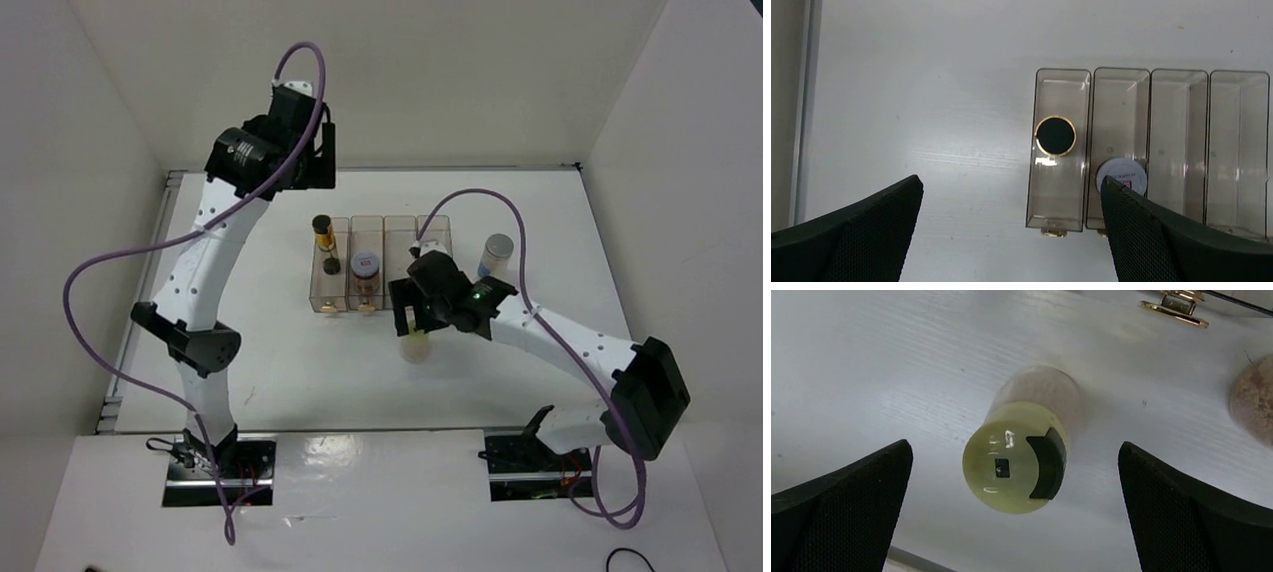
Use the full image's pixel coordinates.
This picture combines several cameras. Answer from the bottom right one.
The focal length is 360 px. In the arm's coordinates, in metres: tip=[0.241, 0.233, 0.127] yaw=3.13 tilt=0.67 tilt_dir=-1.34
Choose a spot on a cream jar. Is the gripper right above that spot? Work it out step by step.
Cream jar: pixel (1022, 442)
Where the gripper would land: (1017, 443)
Offset right in the image ≈ 0.002 m
Offset up in the image ≈ 0.000 m
Image right, in the arm's axes = (cos(yaw), sin(yaw)) = (cos(3.13), sin(3.13)) = (-1.000, 0.012)
Image up, in the arm's axes = (-sin(yaw), cos(yaw)) = (-0.012, -1.000)
Move = offset right × image right + offset up × image up = 0.002 × (-1.000, 0.012) + 0.000 × (-0.012, -1.000) = (-0.002, 0.000) m
Target = tip + move = (0.241, 0.233) + (-0.002, 0.000) = (0.239, 0.233) m
Length of the move = √((-0.002)² + 0.000²) = 0.002 m
Lined up (within 0.02 m)? 0.002 < 0.02, so yes
